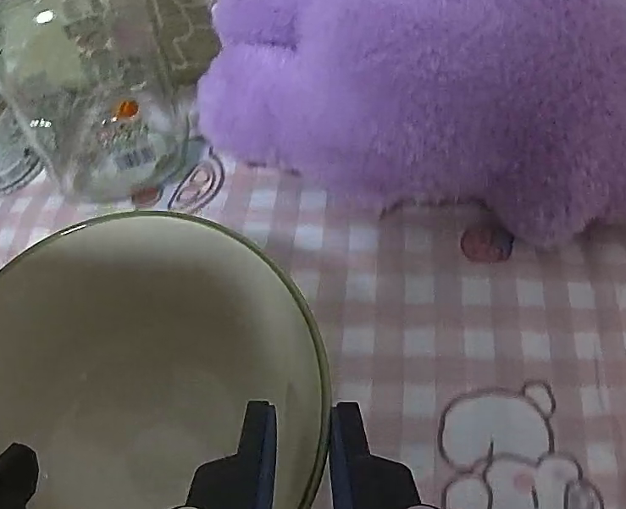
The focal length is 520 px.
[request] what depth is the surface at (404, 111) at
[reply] Its depth is about 194 mm.
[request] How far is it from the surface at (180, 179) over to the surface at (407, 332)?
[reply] About 140 mm, straight-line.
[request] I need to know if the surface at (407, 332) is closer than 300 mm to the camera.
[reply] yes
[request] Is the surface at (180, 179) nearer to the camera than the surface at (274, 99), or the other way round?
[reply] The surface at (274, 99), by the look of it.
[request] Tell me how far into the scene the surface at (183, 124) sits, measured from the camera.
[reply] Estimated at 254 mm.
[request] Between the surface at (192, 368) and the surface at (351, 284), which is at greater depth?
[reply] The surface at (351, 284) is the farther one.
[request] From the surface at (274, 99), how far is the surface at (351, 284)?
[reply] The distance is about 85 mm.
